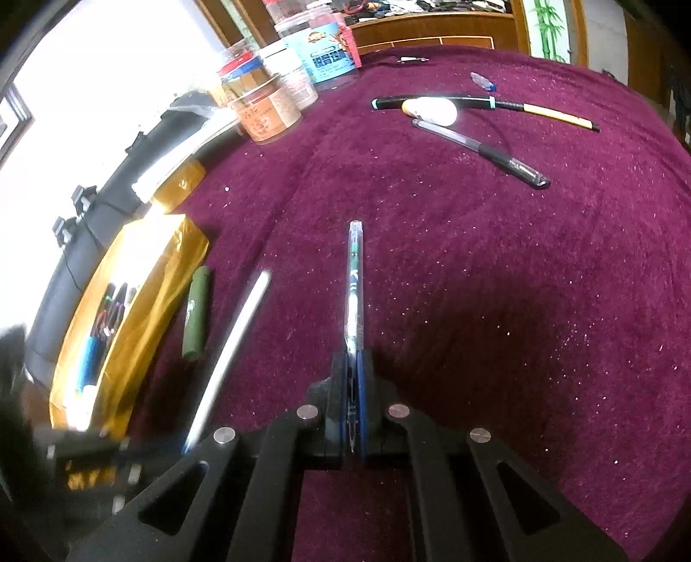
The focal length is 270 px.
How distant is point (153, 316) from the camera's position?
17.8cm

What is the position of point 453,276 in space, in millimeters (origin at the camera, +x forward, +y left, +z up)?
(134, -56, 8)

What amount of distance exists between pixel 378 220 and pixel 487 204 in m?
0.074

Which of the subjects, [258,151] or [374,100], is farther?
[258,151]

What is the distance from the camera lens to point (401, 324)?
13.1 cm

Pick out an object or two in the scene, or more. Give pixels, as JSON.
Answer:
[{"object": "clear pen", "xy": [355, 285]}]

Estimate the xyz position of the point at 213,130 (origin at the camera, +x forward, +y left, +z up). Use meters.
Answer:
(0.300, 0.196, 0.237)

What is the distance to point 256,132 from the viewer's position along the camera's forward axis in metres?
0.297

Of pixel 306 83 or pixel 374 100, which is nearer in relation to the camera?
pixel 374 100

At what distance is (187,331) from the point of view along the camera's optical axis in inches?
6.44

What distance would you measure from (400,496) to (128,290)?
0.348 metres

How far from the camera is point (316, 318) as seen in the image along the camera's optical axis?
0.494 feet

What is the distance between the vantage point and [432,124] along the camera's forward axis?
0.663 feet

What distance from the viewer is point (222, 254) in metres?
0.215

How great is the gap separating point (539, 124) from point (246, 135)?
1.380 ft

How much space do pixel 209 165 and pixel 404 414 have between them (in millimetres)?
452

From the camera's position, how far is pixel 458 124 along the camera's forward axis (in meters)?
0.202

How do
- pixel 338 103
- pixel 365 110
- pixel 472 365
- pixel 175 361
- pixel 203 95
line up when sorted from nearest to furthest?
1. pixel 472 365
2. pixel 175 361
3. pixel 365 110
4. pixel 338 103
5. pixel 203 95
